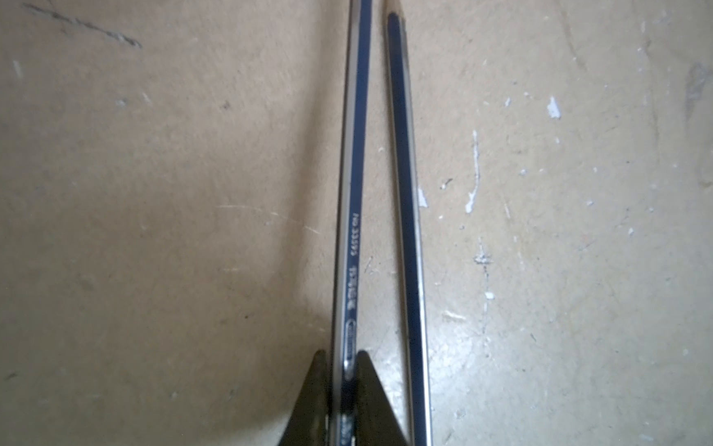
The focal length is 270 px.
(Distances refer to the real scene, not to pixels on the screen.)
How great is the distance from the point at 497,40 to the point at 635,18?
0.075 meters

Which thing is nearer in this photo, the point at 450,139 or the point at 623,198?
the point at 450,139

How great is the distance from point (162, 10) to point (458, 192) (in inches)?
4.62

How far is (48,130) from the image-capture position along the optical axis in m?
0.075

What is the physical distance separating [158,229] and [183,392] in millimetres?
50

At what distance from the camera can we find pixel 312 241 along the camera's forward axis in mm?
97

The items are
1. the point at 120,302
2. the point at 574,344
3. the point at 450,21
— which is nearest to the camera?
the point at 120,302

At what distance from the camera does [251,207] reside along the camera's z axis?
91mm

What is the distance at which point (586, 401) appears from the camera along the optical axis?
132 mm

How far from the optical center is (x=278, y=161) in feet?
0.304

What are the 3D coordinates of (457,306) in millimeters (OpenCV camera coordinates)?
(40, 31, 113)

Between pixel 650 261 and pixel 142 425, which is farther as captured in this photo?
pixel 650 261

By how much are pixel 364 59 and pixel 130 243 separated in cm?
9.5

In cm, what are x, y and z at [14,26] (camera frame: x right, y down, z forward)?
(-9.9, -5.3, 7.2)

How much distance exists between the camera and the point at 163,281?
8.5 centimetres

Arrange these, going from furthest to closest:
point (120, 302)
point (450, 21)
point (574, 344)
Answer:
1. point (574, 344)
2. point (450, 21)
3. point (120, 302)

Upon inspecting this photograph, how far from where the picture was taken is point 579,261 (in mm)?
128

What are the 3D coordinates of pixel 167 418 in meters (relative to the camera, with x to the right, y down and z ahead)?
(-0.061, 0.059, 0.088)

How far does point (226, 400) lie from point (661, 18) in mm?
241

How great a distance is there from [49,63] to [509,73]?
0.159 meters

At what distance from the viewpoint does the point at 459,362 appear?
0.114m

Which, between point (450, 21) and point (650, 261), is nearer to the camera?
point (450, 21)

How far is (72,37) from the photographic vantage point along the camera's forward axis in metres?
0.076
